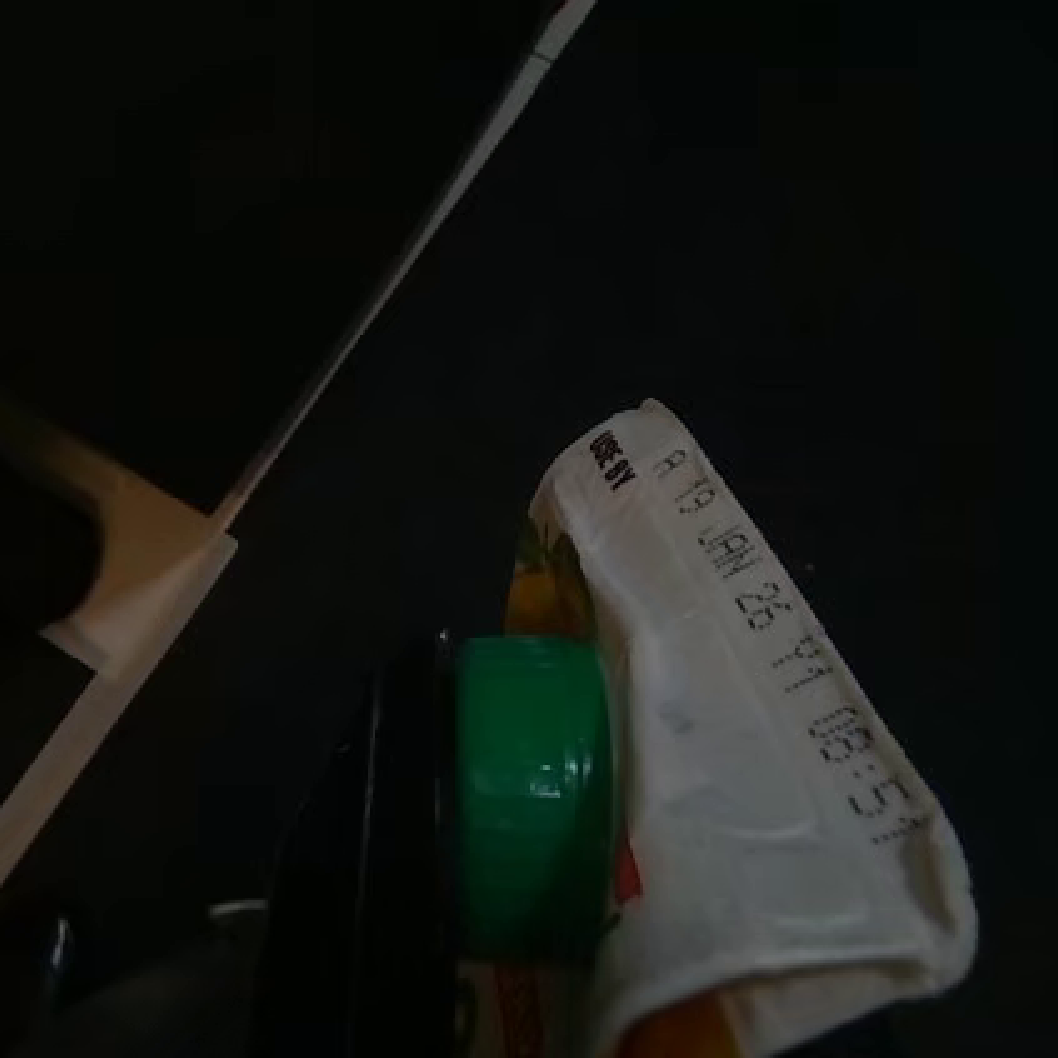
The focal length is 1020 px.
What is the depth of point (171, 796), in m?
0.655
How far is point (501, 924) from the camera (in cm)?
8.2
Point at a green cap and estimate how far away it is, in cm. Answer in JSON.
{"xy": [531, 694], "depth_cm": 8.9}
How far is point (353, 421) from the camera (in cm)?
70.9
